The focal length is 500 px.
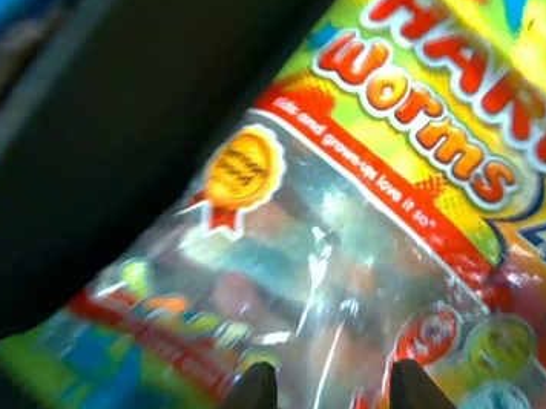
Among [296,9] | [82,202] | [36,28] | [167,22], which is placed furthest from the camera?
[36,28]

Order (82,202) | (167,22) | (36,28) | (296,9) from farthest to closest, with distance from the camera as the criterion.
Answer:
1. (36,28)
2. (296,9)
3. (82,202)
4. (167,22)

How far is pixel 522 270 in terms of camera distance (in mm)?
125

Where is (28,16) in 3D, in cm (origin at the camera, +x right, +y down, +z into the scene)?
(-7.6, -5.9, 16.5)

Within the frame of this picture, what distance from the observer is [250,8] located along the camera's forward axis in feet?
0.427

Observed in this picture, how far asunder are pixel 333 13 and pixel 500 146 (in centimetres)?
6.3

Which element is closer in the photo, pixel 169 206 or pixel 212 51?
pixel 212 51

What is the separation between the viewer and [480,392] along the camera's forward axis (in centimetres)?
12.9

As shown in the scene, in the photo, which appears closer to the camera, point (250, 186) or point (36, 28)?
point (250, 186)

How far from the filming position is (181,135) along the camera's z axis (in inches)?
5.78

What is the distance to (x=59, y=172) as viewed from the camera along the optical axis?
0.377 ft

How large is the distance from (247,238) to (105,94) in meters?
0.054

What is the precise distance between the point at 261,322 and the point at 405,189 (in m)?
0.055

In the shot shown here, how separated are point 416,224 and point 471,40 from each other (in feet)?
0.184

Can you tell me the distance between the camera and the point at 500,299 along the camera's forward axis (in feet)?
0.415

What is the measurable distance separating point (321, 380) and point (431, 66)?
9.2 centimetres

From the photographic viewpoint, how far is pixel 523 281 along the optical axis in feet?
0.410

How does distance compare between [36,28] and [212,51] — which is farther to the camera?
[36,28]

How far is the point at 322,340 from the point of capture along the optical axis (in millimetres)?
138

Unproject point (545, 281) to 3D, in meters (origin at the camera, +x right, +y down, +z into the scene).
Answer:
(0.072, 0.020, 0.124)

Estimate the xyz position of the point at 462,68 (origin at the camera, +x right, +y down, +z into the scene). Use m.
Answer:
(0.052, -0.037, 0.132)

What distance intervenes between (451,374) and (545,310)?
3.1 centimetres

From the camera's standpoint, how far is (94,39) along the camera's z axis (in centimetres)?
9.7
